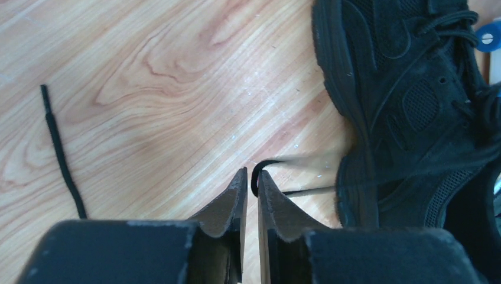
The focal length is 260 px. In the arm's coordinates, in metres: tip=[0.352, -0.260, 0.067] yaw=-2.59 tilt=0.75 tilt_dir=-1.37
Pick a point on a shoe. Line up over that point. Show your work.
Shoe: pixel (415, 97)
Spot straight below the gripper: (231, 153)
Error right in the image ≈ 0.099 m
Error up in the image ≈ 0.046 m
Image right, in the arm's axes = (cos(yaw), sin(yaw)) = (cos(-2.59), sin(-2.59)) = (-0.852, -0.524)
Image up, in the arm's axes = (-sin(yaw), cos(yaw)) = (0.524, -0.852)
Move = error right × image right + error up × image up = 0.099 × (-0.852, -0.524) + 0.046 × (0.524, -0.852) = (-0.060, -0.091) m
Goal = tip + move = (0.352, -0.260) + (-0.060, -0.091) = (0.292, -0.351) m
Length of the move = √((-0.060)² + (-0.091)²) = 0.109 m
Lined up already (within 0.02 m)? 0.109 ≥ 0.02, so no
